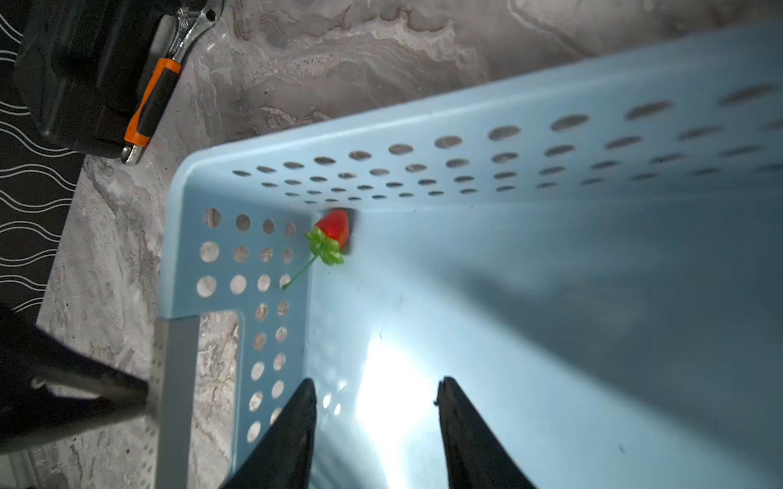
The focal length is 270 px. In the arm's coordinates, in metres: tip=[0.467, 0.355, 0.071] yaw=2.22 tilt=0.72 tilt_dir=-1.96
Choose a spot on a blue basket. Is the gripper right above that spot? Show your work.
Blue basket: pixel (564, 265)
Spot straight below the gripper: (426, 359)
Error right in the picture ≈ 0.064 m
Error up in the picture ≈ 0.045 m
Picture right, in the arm's axes = (cos(yaw), sin(yaw)) = (cos(2.22), sin(2.22)) = (-0.605, 0.797)
Picture up, in the arm's axes = (-sin(yaw), cos(yaw)) = (-0.797, -0.605)
Move = error right × picture right + error up × picture up = 0.064 × (-0.605, 0.797) + 0.045 × (-0.797, -0.605) = (-0.075, 0.024) m
New position = tip + move = (0.467, 0.355) + (-0.075, 0.024) = (0.392, 0.379) m
Length of the move = √((-0.075)² + 0.024²) = 0.079 m
Lined up (within 0.02 m)? 0.079 ≥ 0.02, so no
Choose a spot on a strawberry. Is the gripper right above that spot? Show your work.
Strawberry: pixel (330, 233)
Spot straight below the gripper: (426, 359)
Error right in the picture ≈ -0.050 m
Error up in the picture ≈ 0.063 m
Picture right, in the arm's axes = (cos(yaw), sin(yaw)) = (cos(2.22), sin(2.22)) = (-0.605, 0.797)
Picture up, in the arm's axes = (-sin(yaw), cos(yaw)) = (-0.797, -0.605)
Move = error right × picture right + error up × picture up = -0.050 × (-0.605, 0.797) + 0.063 × (-0.797, -0.605) = (-0.020, -0.078) m
New position = tip + move = (0.467, 0.355) + (-0.020, -0.078) = (0.447, 0.277) m
Length of the move = √((-0.020)² + (-0.078)²) = 0.081 m
Lined up (within 0.02 m)? 0.081 ≥ 0.02, so no
